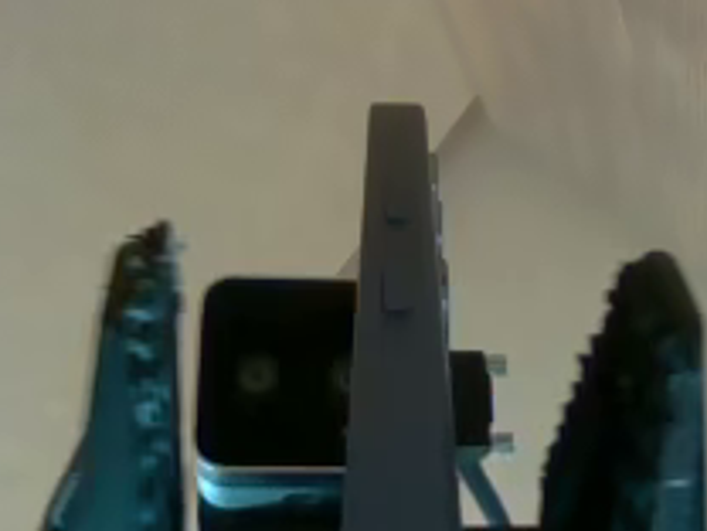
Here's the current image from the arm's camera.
Could you estimate how far the surface at (480, 250) is from the camera? Round it. -> About 1.03 m
Taking depth into account, what's the distance between the surface at (548, 39) and the surface at (586, 413)? Round it. -> About 0.61 m
How far does the surface at (667, 485) lie from the point of view of this shot? Round it. -> About 0.12 m
What distance is the surface at (324, 15) from the camera at? Round it. -> About 0.73 m
